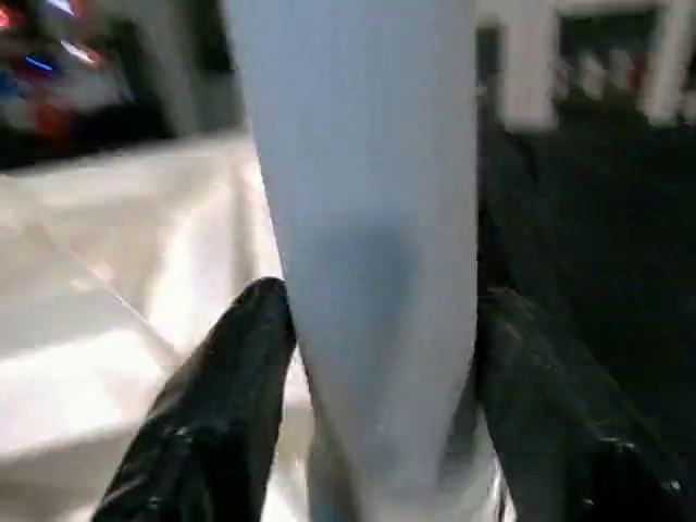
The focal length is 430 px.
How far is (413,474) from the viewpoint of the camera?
0.072 metres

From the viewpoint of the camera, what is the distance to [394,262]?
56mm

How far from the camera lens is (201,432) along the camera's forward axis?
0.162 ft

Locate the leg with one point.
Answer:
(359, 162)

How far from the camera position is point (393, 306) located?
2.31 inches
